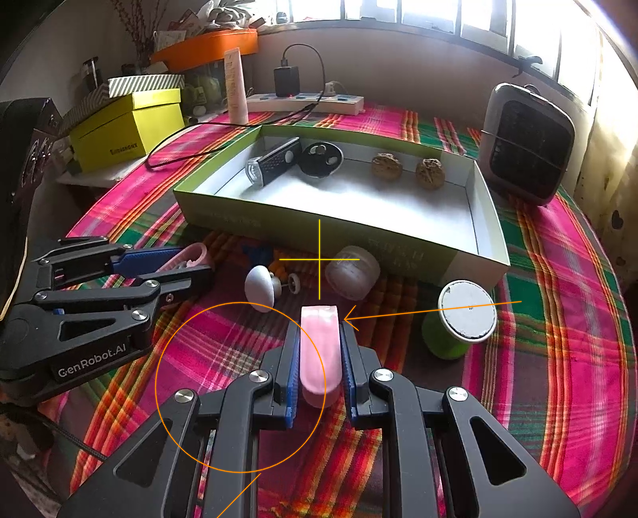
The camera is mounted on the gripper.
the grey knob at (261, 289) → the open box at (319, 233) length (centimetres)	4.8
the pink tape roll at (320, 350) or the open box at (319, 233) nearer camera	pink tape roll
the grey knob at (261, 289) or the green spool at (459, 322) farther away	grey knob
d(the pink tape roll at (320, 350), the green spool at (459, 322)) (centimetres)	6.4
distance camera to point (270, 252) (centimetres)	14.6
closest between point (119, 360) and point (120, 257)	point (119, 360)
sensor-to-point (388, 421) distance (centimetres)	6.1
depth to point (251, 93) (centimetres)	53.8
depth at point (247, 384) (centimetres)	7.2
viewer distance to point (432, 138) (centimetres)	31.6
